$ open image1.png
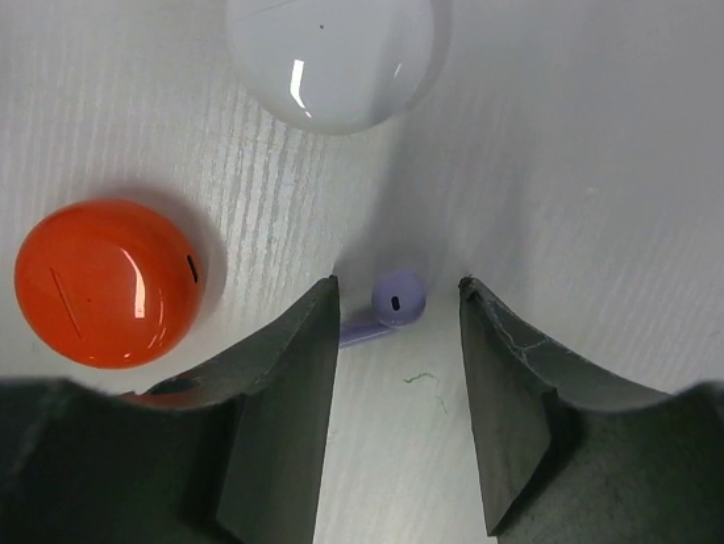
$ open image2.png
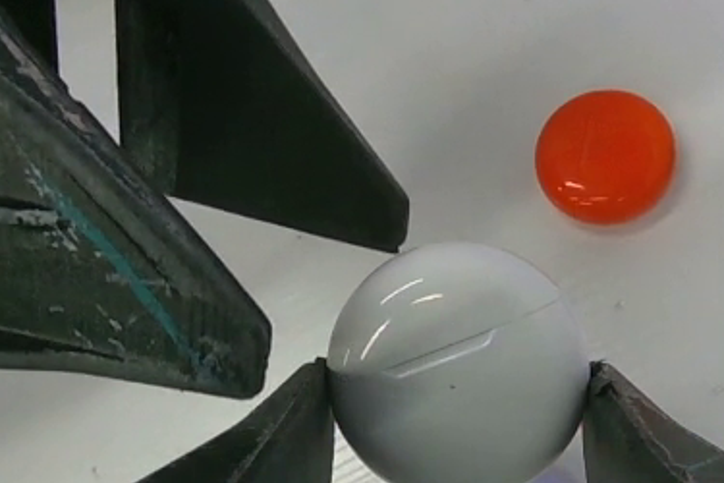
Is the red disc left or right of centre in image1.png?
left
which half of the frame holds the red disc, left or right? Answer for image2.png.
right
